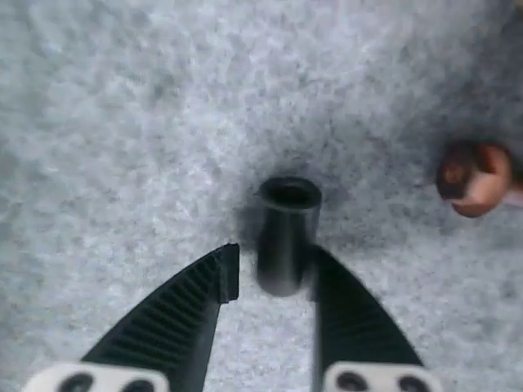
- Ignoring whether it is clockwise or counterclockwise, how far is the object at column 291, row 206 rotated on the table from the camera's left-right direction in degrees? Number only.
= 88
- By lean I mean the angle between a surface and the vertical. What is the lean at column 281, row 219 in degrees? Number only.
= 63
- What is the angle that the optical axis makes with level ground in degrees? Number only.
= 56
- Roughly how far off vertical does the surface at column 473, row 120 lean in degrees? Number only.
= 90
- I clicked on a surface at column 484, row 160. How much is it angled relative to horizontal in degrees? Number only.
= 56
